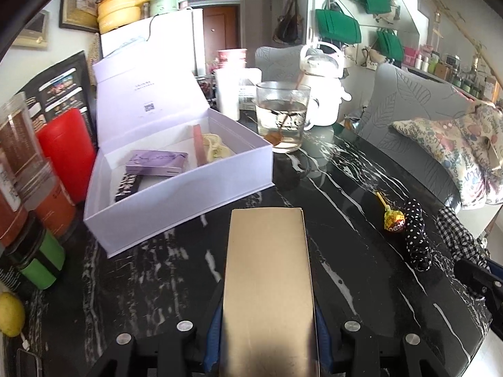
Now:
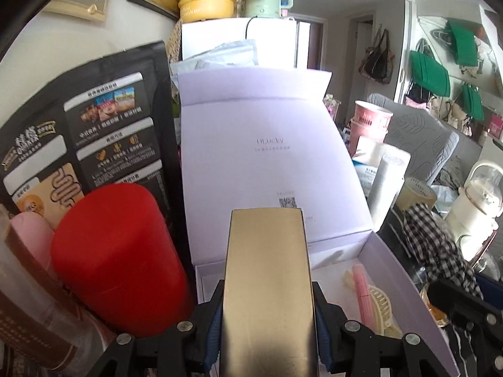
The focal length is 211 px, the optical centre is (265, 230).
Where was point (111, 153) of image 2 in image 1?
[61, 107]
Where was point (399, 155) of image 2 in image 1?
[250, 71]
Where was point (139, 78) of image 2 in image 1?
[74, 70]
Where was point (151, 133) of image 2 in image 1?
[81, 94]
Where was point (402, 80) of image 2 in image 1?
[310, 37]
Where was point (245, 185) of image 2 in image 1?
[127, 106]
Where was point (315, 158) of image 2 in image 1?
[169, 84]
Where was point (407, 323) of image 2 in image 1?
[236, 145]
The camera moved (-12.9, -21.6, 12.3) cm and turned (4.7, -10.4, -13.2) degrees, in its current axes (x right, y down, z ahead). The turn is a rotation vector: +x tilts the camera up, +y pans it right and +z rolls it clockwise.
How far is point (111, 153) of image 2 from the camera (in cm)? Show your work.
In image 1: (61, 107)
Lens distortion: too large to triangulate
Depth ≈ 15.6 cm
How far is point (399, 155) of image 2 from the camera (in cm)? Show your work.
In image 1: (250, 71)
Lens distortion: too large to triangulate
Depth ≈ 33.0 cm
